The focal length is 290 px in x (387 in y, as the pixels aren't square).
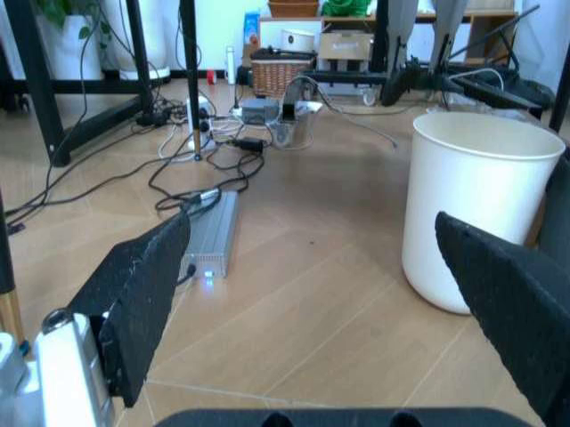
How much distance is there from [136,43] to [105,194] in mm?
978

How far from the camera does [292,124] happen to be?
119.7 cm

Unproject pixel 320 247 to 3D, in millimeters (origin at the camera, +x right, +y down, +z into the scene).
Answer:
(93, 60, 707)

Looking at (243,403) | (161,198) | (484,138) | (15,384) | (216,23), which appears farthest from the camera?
(216,23)

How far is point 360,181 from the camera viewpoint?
98.7 centimetres

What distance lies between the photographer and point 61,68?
2.208m

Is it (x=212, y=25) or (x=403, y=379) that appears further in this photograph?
(x=212, y=25)

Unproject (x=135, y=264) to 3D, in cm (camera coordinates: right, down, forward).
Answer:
(-4.2, 1.1, 8.3)

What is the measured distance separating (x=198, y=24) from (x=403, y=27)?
2.015 meters

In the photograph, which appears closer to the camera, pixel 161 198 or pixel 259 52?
pixel 161 198

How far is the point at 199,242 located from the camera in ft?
2.135

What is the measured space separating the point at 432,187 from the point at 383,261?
0.213 m

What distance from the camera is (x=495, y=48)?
1.963 meters

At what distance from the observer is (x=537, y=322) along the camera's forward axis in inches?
2.97

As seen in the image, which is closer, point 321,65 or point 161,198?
point 161,198

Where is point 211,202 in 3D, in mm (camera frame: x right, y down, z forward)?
(-192, -26, 784)

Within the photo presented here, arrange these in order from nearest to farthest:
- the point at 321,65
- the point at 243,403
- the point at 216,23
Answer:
1. the point at 243,403
2. the point at 321,65
3. the point at 216,23

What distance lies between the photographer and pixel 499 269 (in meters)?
0.086

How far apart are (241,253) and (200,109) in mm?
652

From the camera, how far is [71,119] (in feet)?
5.264

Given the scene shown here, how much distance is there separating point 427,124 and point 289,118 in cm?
67.8

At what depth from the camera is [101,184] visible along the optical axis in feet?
3.230

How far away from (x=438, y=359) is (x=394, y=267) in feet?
0.645
